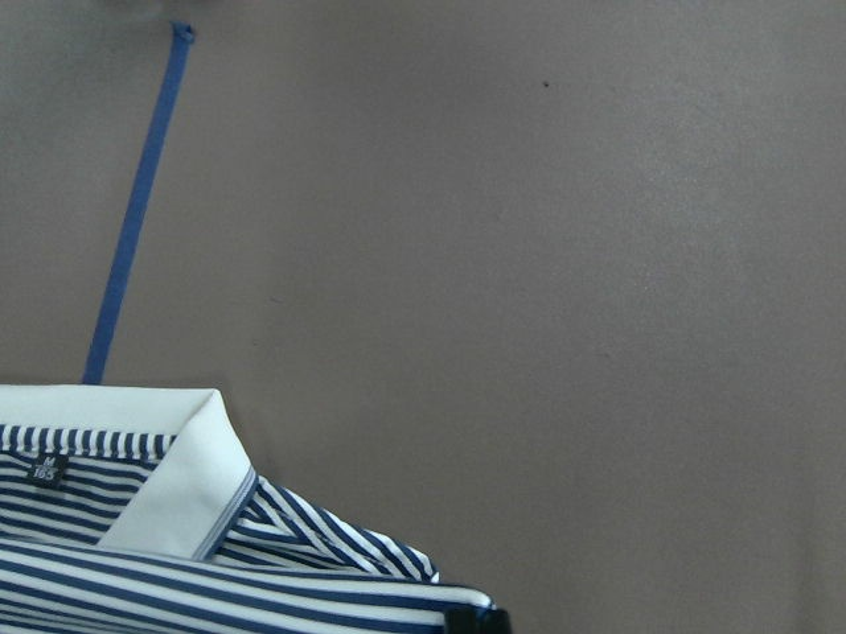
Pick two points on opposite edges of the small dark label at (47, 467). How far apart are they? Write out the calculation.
Physical size ~ 1.4 cm
Edge pixels: (41, 485), (53, 454)
Size in pixels = sqrt((53 - 41)**2 + (485 - 454)**2) = 33 px
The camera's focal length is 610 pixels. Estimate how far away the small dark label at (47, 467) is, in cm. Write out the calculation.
Distance = focal length * physical size / size in pixels = 610 * 1.4 / 33 = 25.9 cm
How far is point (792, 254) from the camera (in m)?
0.253
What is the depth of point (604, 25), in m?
0.287
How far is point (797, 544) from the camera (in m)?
0.228
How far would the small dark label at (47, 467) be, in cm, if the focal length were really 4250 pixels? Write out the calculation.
Distance = focal length * physical size / size in pixels = 4250 * 1.4 / 33 = 180.3 cm
